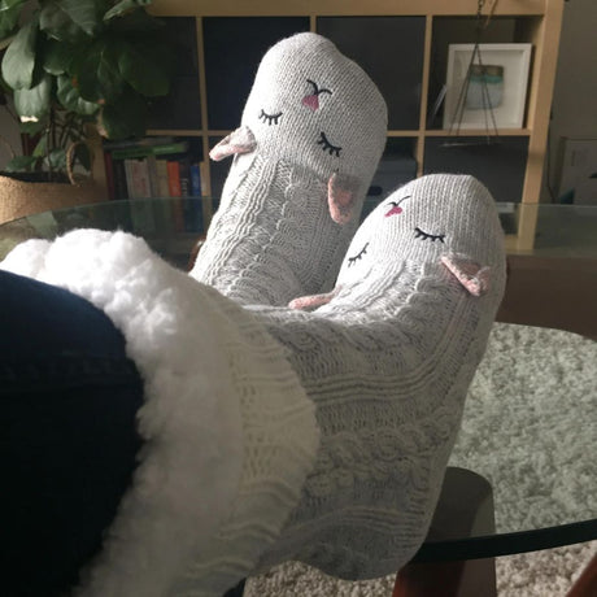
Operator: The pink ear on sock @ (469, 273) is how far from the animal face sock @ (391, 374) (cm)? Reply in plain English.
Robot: Around 11.7 cm.
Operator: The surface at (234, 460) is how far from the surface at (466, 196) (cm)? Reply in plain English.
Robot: Around 29.7 cm.
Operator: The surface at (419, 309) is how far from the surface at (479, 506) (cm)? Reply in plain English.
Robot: Around 11.9 cm.
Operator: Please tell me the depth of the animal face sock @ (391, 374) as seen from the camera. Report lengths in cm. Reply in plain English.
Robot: Its depth is about 54.0 cm.
